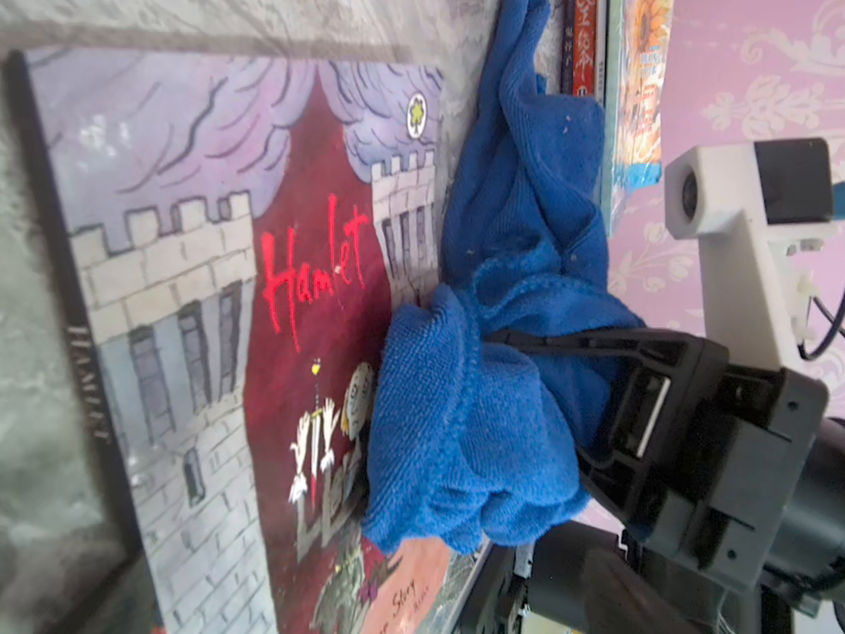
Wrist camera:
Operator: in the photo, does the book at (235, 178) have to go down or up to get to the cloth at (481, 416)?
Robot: down
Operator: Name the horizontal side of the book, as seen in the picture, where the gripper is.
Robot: right
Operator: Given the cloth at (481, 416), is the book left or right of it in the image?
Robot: left
